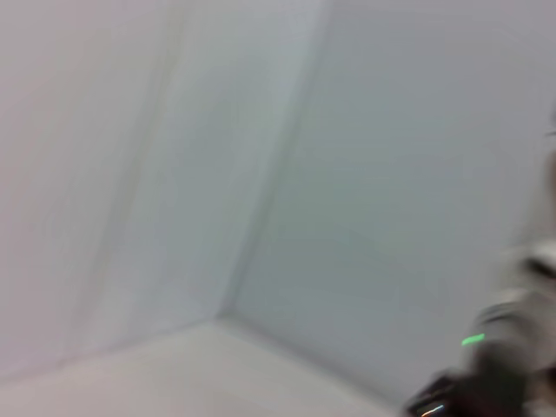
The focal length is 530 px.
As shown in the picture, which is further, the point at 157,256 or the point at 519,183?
the point at 519,183

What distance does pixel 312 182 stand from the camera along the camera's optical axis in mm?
871

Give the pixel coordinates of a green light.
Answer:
(473,340)

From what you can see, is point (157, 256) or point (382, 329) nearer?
point (157, 256)

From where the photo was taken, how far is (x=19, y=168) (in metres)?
0.391

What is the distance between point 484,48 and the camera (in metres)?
0.808

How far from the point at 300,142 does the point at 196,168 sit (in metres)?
0.287

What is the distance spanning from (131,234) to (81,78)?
0.186m

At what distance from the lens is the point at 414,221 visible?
2.741ft

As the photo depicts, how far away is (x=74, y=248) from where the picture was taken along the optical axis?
47.8 centimetres

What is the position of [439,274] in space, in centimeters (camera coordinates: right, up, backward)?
(25.9, -9.8, -82.6)

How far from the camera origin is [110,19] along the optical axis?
423 mm

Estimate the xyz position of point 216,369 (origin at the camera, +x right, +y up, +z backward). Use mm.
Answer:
(-70, -200, -669)

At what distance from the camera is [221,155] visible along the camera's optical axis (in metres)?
0.668

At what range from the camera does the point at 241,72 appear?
64.8 centimetres

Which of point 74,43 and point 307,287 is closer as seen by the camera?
point 74,43

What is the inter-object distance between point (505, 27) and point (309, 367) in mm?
592

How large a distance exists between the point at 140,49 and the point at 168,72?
4.8cm
